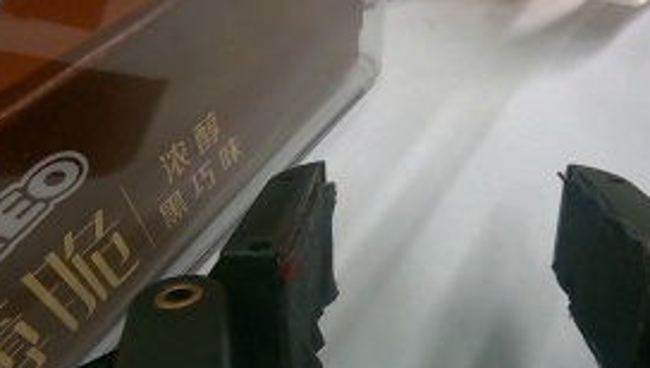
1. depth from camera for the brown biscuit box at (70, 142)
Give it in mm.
About 85 mm.
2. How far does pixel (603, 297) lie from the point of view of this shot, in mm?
About 77 mm.
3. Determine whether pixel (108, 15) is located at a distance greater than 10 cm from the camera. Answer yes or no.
No.
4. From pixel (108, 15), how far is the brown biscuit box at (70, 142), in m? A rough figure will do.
About 0.02 m.
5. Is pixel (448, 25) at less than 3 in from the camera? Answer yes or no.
No.
